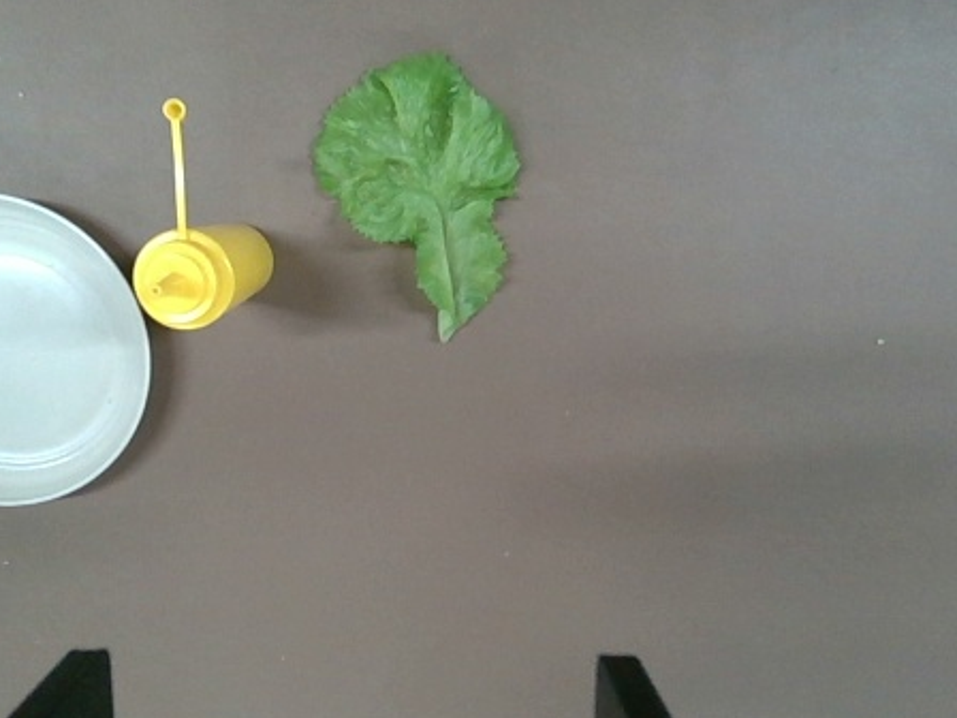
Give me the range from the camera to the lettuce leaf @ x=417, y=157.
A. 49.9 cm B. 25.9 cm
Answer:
A
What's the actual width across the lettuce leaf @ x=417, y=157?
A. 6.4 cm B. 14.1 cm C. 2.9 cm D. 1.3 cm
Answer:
B
